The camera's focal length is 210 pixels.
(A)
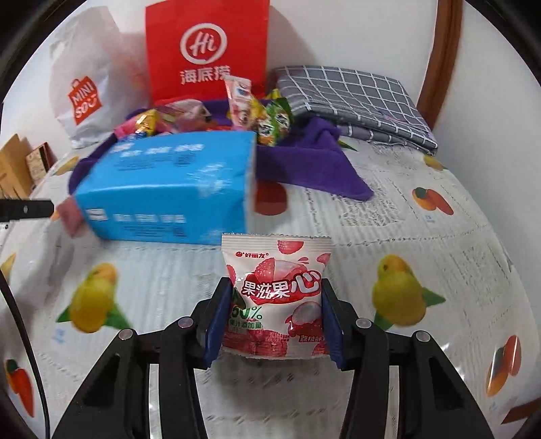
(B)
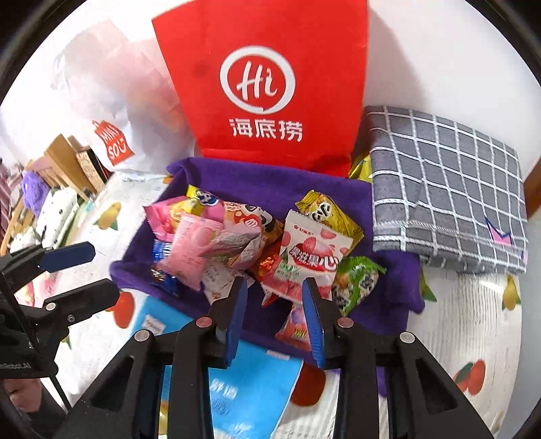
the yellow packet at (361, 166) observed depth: 255 millimeters.
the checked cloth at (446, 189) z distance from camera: 199 millimeters.
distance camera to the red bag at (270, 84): 177 millimeters.
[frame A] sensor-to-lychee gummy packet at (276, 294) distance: 97 millimeters.
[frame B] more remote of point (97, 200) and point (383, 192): Point (97, 200).
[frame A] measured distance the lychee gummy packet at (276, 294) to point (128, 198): 118 millimeters.
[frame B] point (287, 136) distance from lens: 231 millimeters.
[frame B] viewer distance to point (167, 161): 297 millimeters.
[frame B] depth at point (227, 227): 196 millimeters.
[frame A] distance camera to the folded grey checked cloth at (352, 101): 317 millimeters.
